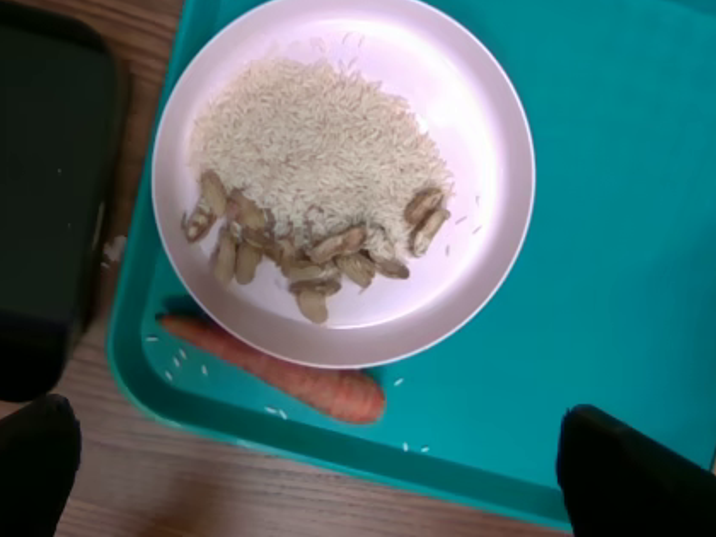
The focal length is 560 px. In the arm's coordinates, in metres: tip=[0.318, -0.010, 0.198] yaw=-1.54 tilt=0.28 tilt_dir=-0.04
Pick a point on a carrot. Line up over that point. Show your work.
Carrot: pixel (343, 392)
Spot straight below the gripper: (310, 234)
Offset right in the picture ≈ 0.017 m
Offset up in the picture ≈ -0.084 m
Picture right, in the arm's axes = (cos(yaw), sin(yaw)) = (cos(-1.54), sin(-1.54)) = (0.031, -1.000)
Picture up, in the arm's axes = (-sin(yaw), cos(yaw)) = (1.000, 0.031)
Move = offset right × picture right + offset up × picture up = 0.017 × (0.031, -1.000) + (-0.084) × (1.000, 0.031) = (-0.083, -0.020) m
New position = tip + move = (0.318, -0.010) + (-0.083, -0.020) = (0.235, -0.030) m
Distance to move = √((-0.083)² + (-0.020)²) = 0.085 m
Lined up already (within 0.02 m)? 0.085 ≥ 0.02, so no
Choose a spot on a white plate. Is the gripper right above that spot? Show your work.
White plate: pixel (343, 24)
Spot straight below the gripper: (310, 234)
Offset right in the picture ≈ 0.014 m
Offset up in the picture ≈ 0.103 m
Picture right, in the arm's axes = (cos(yaw), sin(yaw)) = (cos(-1.54), sin(-1.54)) = (0.031, -1.000)
Picture up, in the arm's axes = (-sin(yaw), cos(yaw)) = (1.000, 0.031)
Move = offset right × picture right + offset up × picture up = 0.014 × (0.031, -1.000) + 0.103 × (1.000, 0.031) = (0.103, -0.011) m
New position = tip + move = (0.318, -0.010) + (0.103, -0.011) = (0.421, -0.021) m
Distance to move = √(0.103² + (-0.011)²) = 0.104 m
Lined up (within 0.02 m)? 0.104 ≥ 0.02, so no
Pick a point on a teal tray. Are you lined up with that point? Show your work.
Teal tray: pixel (665, 57)
Spot straight below the gripper: (310, 234)
Offset right in the picture ≈ 0.179 m
Offset up in the picture ≈ 0.092 m
Picture right, in the arm's axes = (cos(yaw), sin(yaw)) = (cos(-1.54), sin(-1.54)) = (0.031, -1.000)
Picture up, in the arm's axes = (-sin(yaw), cos(yaw)) = (1.000, 0.031)
Move = offset right × picture right + offset up × picture up = 0.179 × (0.031, -1.000) + 0.092 × (1.000, 0.031) = (0.098, -0.176) m
New position = tip + move = (0.318, -0.010) + (0.098, -0.176) = (0.416, -0.186) m
Distance to move = √(0.098² + (-0.176)²) = 0.201 m
Lined up (within 0.02 m)? 0.201 ≥ 0.02, so no
